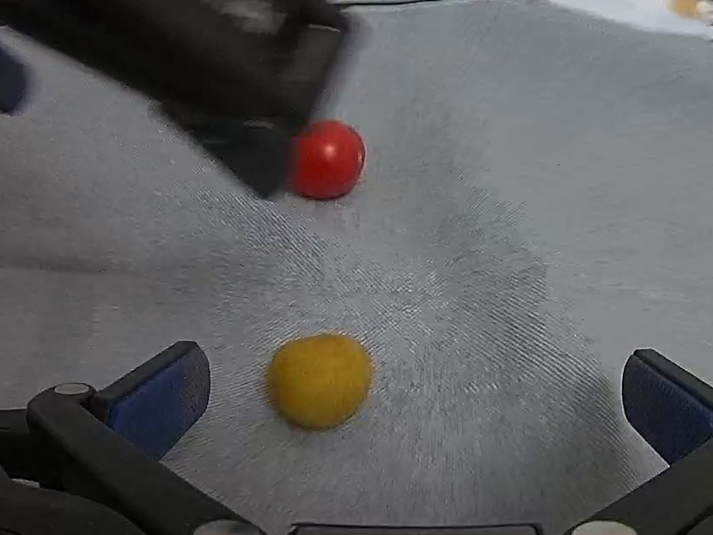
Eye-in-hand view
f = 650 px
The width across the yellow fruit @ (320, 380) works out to 2.9 centimetres.
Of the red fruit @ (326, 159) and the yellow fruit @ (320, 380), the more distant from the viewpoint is the red fruit.
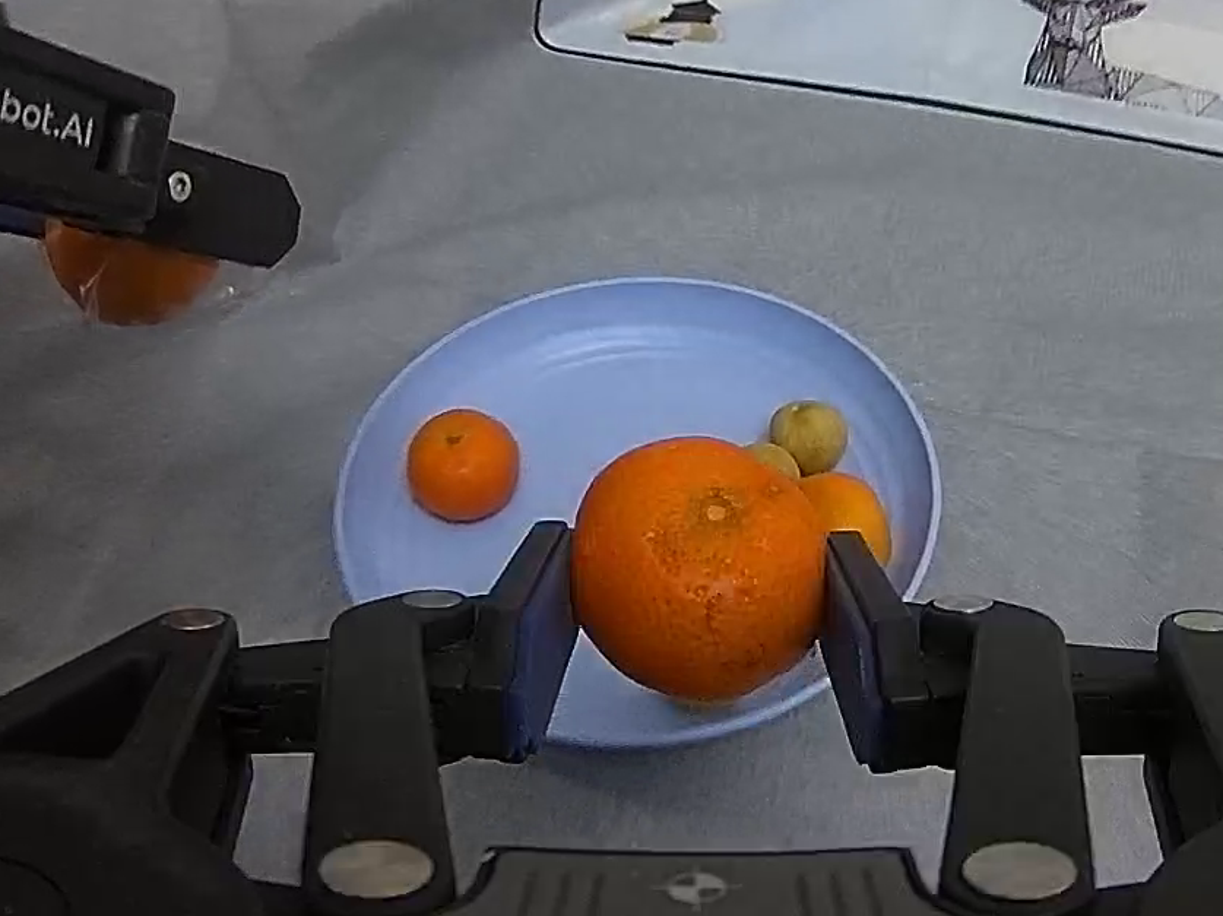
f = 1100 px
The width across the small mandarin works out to 3.8 centimetres.
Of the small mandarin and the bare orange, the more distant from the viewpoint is the small mandarin.
